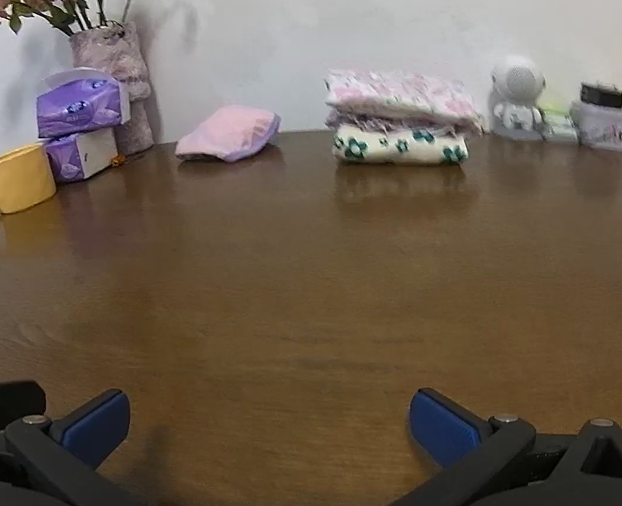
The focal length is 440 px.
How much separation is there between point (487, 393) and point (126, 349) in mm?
186

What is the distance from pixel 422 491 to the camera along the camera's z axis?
0.203 ft

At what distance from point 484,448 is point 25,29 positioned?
3.498 ft

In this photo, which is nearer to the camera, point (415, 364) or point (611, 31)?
point (415, 364)

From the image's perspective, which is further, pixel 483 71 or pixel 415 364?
pixel 483 71

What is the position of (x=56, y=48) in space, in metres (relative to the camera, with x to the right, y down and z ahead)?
(-0.518, -0.441, 0.743)

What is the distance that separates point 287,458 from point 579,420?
12.5 cm

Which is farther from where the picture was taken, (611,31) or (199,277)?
(611,31)

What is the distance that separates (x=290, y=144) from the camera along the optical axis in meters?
0.62

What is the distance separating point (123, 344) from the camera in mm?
227

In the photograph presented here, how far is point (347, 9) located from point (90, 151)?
18.29 inches

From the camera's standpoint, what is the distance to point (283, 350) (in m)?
0.22

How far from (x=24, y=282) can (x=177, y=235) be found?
0.455 ft

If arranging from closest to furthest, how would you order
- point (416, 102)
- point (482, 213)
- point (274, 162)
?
1. point (482, 213)
2. point (416, 102)
3. point (274, 162)

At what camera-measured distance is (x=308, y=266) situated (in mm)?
293

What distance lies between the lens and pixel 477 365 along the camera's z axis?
0.638 feet

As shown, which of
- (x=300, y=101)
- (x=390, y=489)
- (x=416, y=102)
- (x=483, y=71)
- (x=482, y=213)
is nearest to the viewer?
(x=390, y=489)

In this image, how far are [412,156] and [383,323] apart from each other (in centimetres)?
30.1

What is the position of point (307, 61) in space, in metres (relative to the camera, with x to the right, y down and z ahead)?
(-0.001, -0.321, 0.696)

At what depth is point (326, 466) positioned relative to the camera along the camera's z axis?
152 mm

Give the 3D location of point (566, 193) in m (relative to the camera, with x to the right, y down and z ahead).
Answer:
(0.262, -0.064, 0.395)

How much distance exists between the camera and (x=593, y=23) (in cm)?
56.3

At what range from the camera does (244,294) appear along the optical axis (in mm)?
268
